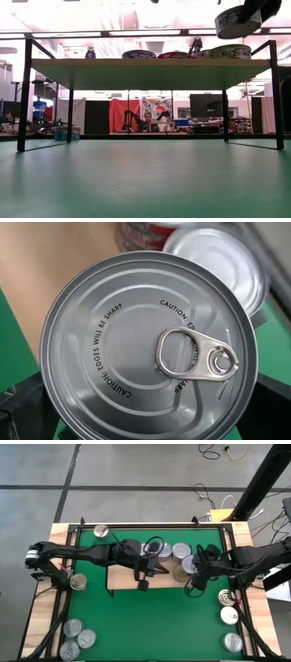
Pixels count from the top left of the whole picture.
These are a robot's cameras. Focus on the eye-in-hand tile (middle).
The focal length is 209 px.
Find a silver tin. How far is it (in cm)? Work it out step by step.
Position in the image: (148, 349)
Edges: (41, 351), (256, 351)
Size in the image = 256 - 41 = 215 px
Physical size: about 8.2 cm
Distance from the camera = focal length * physical size / size in the image = 209 * 8.2 / 215 = 8.0 cm
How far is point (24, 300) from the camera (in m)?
0.201
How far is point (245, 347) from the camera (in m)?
0.079
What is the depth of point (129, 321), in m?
0.082
